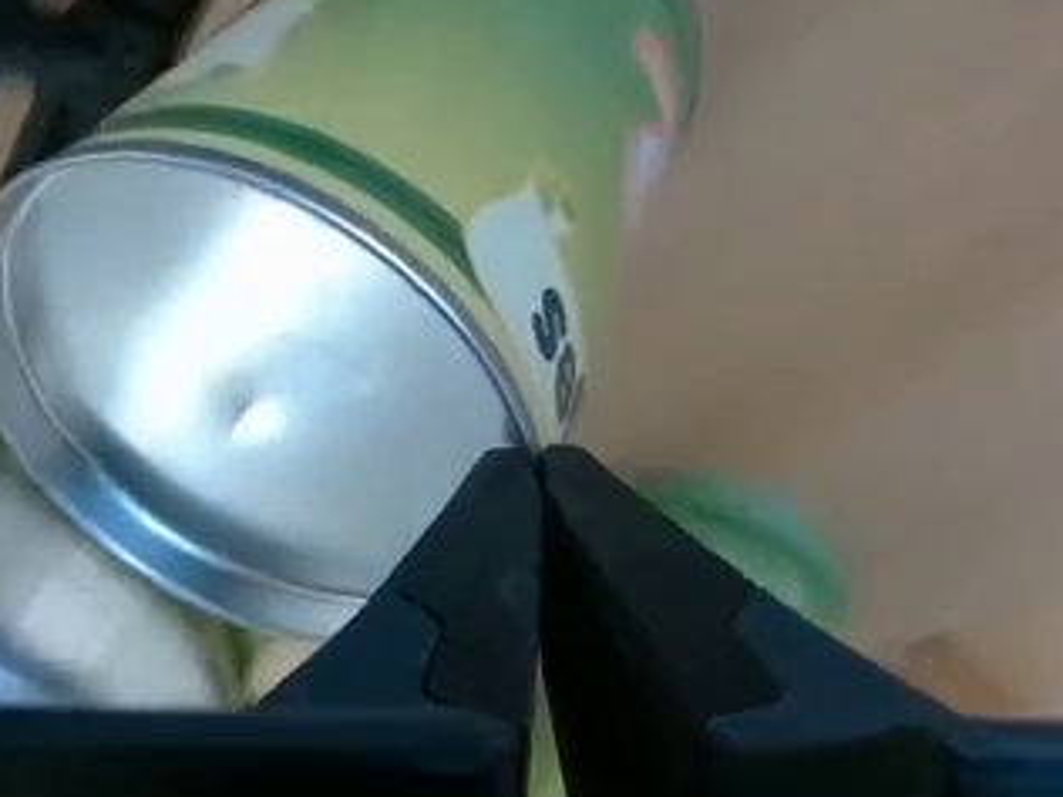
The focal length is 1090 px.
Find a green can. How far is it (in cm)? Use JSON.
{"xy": [290, 280], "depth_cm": 11.7}
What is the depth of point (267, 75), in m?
0.112
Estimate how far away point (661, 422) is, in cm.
21.5
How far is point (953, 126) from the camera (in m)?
0.161
